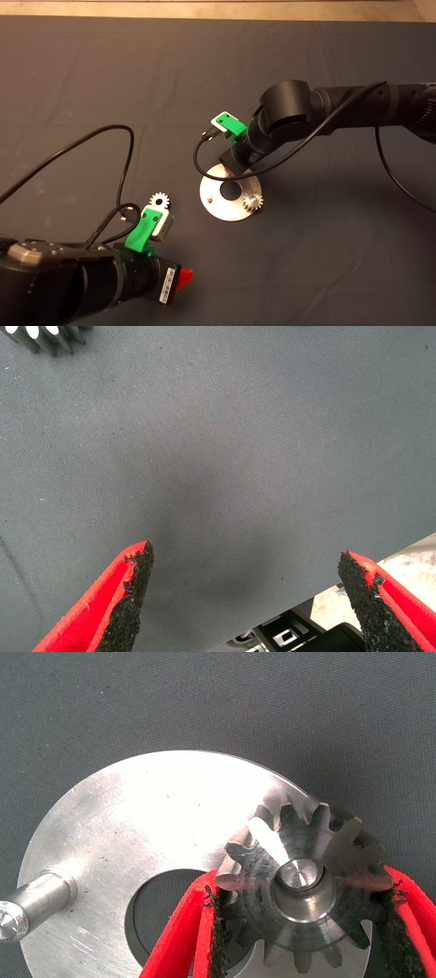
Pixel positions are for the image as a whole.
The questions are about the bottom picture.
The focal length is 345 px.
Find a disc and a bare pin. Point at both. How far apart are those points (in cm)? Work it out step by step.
Disc: at (141, 819), depth ≈ 12.1 cm
Bare pin: at (26, 905), depth ≈ 10.7 cm
Difference across the image ≈ 4.1 cm
Depth difference = 12.1 - 10.7 = 1.4 cm
Distance = sqrt(difference across the image^2 + depth difference^2) = sqrt(4.1^2 + 1.4^2) = 4.3 cm
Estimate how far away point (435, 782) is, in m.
0.125
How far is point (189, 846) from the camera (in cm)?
12.3
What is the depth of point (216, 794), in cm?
11.9
